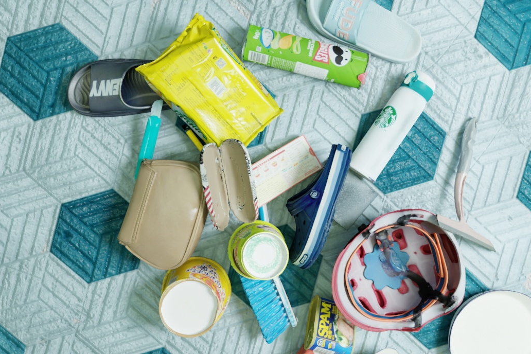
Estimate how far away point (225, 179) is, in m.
0.80
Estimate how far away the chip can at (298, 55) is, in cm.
89.0
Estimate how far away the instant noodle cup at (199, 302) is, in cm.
88.8
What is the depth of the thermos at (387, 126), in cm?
90.4
